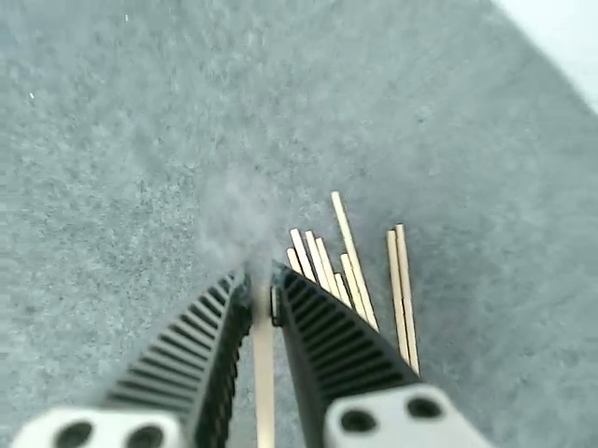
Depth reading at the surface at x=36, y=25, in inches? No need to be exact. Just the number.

11

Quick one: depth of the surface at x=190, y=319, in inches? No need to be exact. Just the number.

4

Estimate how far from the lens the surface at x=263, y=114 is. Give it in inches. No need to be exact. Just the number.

12

